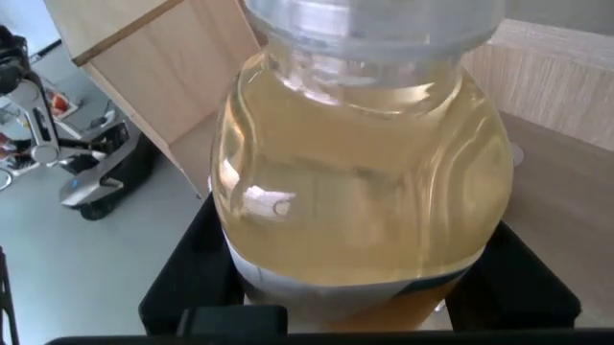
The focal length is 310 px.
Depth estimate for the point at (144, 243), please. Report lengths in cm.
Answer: Roughly 155.0 cm from the viewpoint.
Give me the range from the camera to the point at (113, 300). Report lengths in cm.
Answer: 140.5 cm.
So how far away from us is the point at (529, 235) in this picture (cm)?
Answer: Roughly 41.0 cm.
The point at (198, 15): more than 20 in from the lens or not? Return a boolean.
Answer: true
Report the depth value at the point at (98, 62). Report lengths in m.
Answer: About 0.604 m from the camera.
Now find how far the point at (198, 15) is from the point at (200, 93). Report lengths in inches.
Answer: It's about 6.7 in.
